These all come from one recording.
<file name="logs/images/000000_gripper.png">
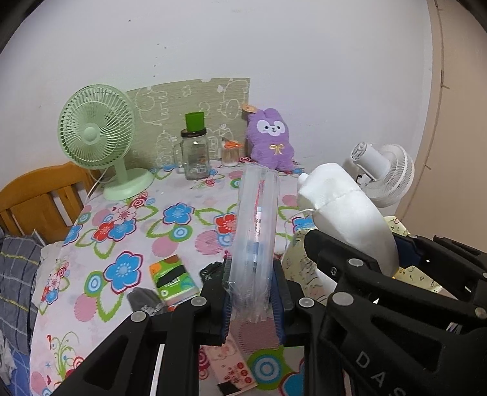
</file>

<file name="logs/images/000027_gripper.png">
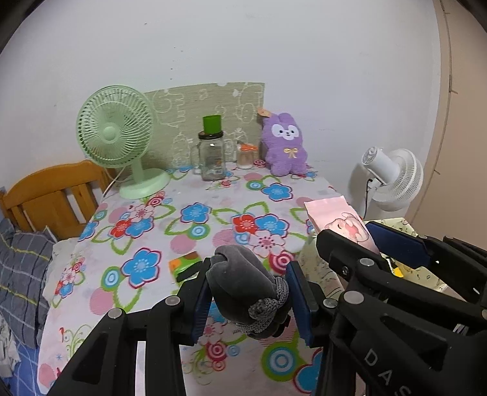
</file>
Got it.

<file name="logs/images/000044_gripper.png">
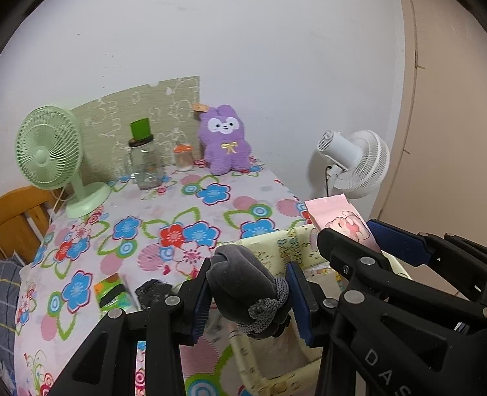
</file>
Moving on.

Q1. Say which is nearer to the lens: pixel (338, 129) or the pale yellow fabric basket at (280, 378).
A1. pale yellow fabric basket at (280, 378)

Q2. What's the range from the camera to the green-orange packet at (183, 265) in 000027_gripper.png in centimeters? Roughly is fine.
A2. 30

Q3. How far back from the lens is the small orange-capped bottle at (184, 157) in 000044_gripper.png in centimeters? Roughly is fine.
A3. 56

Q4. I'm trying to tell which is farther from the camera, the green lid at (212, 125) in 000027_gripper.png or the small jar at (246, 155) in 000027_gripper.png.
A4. small jar

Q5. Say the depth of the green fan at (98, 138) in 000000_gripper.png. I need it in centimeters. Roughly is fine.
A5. 35

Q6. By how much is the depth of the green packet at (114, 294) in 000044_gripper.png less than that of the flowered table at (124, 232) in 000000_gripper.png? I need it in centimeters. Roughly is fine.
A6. 16

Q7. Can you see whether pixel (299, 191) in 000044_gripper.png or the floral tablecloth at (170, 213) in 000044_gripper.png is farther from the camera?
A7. pixel (299, 191) in 000044_gripper.png

